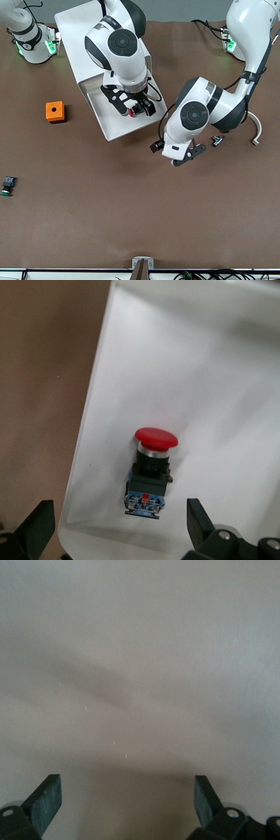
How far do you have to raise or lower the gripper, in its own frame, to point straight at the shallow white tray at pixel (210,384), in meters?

0.088 m up

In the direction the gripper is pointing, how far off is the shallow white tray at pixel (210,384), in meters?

0.058 m

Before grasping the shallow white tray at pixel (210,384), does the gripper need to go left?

no

